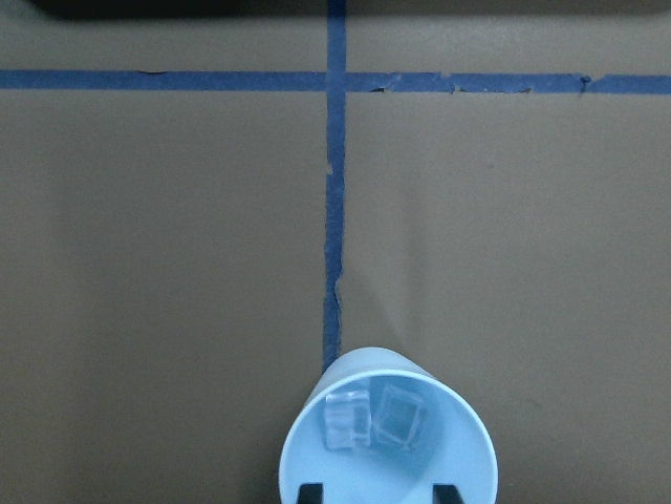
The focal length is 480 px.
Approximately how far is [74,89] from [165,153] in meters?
0.057

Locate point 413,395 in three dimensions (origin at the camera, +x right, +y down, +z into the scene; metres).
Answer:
(0.038, 0.072, 0.240)

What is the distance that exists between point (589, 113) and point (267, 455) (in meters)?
0.241

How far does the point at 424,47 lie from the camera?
0.246 meters

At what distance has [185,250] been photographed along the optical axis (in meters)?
0.251

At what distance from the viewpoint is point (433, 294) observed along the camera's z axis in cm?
25.0

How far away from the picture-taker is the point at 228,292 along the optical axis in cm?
25.1

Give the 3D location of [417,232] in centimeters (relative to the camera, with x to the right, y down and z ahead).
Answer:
(4.2, -0.9, 24.9)

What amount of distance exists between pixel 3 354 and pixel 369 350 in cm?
19.2

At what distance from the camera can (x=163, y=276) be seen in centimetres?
25.1

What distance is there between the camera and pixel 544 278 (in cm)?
24.9

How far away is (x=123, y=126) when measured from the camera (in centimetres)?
24.9

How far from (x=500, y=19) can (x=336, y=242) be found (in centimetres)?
14.0

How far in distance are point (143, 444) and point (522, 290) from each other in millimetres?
213

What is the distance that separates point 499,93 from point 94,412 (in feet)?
0.874

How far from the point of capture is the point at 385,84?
0.810ft

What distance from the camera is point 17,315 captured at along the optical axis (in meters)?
0.253

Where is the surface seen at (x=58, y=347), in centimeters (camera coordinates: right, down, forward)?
(-14.6, 5.1, 25.3)
